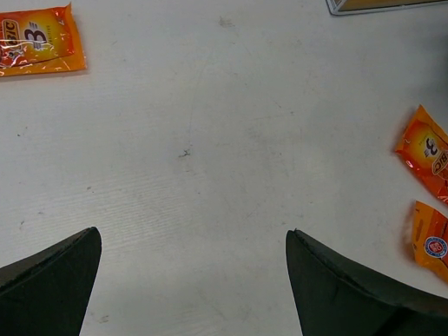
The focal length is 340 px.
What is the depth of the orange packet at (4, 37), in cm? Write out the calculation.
True size ≈ 6.1 cm
Edge pixels: (3, 13), (7, 75)
Apparent size = √((7 - 3)² + (75 - 13)²) = 62 px
Depth = focal length · true size / apparent size = 340 · 6.1 / 62 = 33.5 cm
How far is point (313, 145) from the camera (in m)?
0.400
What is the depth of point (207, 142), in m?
0.377
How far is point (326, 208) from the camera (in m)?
0.390
